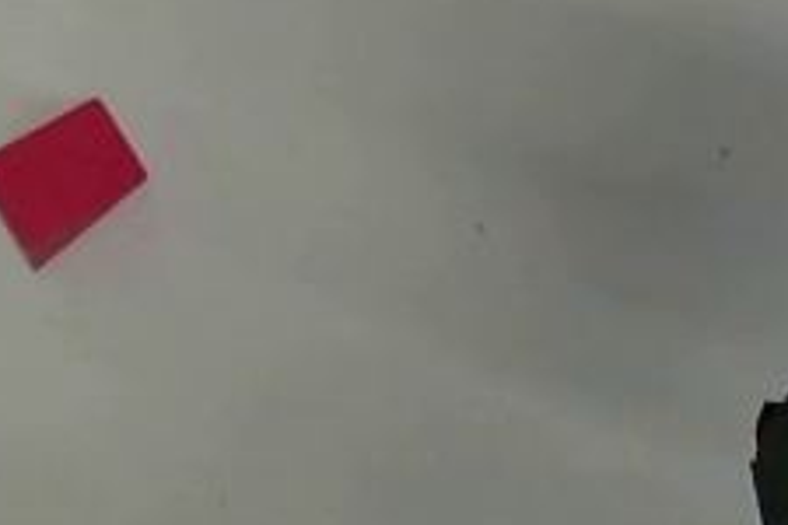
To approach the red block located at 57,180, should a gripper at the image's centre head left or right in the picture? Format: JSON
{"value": "left"}
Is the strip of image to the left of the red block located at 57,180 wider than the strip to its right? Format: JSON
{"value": "no"}
